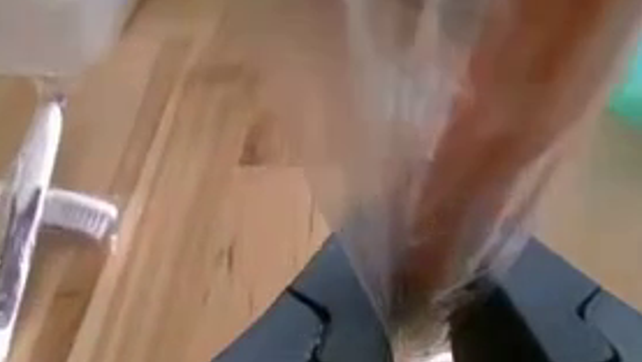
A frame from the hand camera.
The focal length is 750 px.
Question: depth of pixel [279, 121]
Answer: 14.2 inches

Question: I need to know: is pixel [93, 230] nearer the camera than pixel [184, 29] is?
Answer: yes

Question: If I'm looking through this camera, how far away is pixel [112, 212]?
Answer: 12.8 inches

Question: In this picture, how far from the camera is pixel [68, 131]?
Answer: 14.6 inches

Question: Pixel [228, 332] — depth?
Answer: 11.3 inches

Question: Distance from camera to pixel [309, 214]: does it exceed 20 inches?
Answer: no

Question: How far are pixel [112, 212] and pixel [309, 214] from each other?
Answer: 3.3 inches

